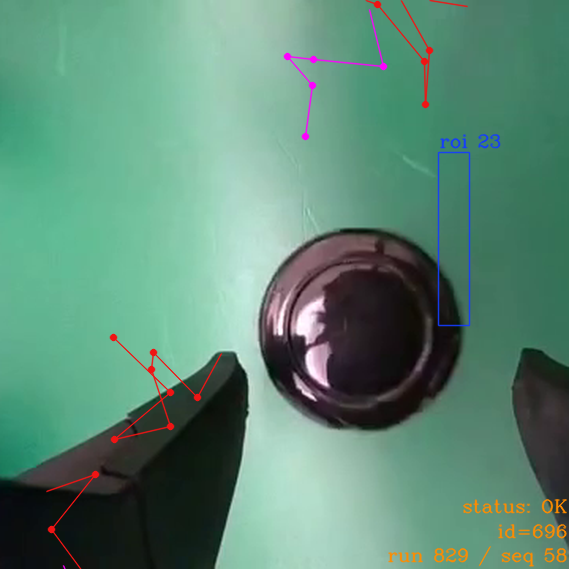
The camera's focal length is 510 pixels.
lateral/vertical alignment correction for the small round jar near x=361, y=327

0.2 inches to the left; 0.4 inches up

